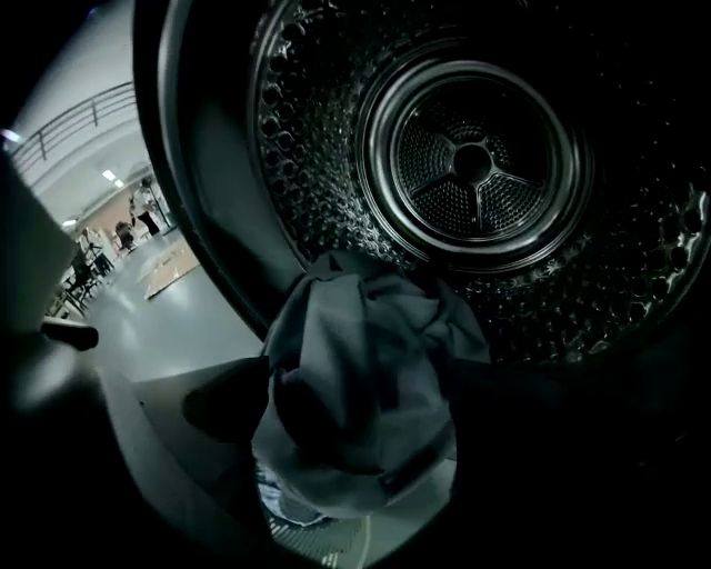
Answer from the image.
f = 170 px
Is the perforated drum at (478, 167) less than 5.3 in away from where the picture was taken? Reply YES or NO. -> NO.
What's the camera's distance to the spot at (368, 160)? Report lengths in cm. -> 39.6 cm.
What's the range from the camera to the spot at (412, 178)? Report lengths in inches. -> 16.0 in.
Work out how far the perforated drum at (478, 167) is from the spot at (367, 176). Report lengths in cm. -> 29.0 cm.
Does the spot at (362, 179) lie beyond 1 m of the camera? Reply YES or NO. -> NO.
